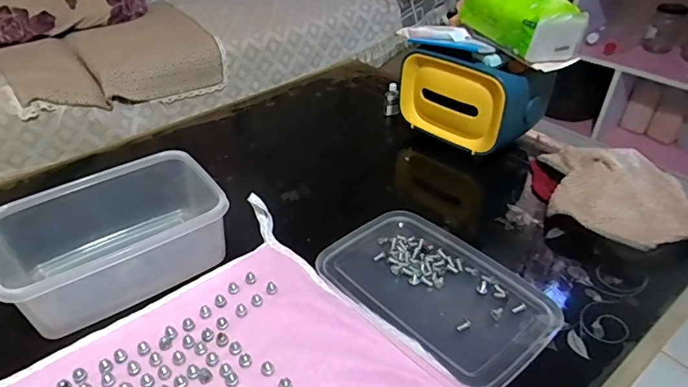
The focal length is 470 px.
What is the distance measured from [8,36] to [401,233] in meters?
1.392

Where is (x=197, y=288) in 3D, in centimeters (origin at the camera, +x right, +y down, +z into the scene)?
(-16.8, 10.8, 52.2)

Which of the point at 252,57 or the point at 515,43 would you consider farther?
the point at 252,57

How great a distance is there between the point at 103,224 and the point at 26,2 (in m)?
1.165

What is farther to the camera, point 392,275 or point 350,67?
point 350,67

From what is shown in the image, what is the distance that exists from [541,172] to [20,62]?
52.17 inches

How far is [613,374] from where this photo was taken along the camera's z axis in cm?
45.1

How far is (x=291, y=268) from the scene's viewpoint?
0.543 meters

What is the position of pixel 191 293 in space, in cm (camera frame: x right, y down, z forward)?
(-17.3, 11.3, 51.6)

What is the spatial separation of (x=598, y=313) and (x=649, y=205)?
0.181 meters

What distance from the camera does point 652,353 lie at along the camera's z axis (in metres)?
0.479

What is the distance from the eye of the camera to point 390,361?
0.451 meters

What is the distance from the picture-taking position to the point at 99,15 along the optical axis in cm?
146.1

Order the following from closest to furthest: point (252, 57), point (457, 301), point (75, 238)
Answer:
point (457, 301)
point (75, 238)
point (252, 57)

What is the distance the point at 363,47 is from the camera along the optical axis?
1791 millimetres

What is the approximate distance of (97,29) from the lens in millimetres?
1464

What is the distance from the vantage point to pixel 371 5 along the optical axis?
1752mm

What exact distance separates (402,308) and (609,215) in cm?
29.0

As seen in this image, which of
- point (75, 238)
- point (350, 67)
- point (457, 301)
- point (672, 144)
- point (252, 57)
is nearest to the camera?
point (457, 301)

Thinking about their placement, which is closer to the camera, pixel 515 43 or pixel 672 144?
pixel 515 43

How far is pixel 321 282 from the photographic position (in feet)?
1.732

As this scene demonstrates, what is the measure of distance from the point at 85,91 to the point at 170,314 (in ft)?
2.942

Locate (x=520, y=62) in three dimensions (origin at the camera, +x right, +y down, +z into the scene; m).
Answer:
(0.239, -0.178, 0.663)
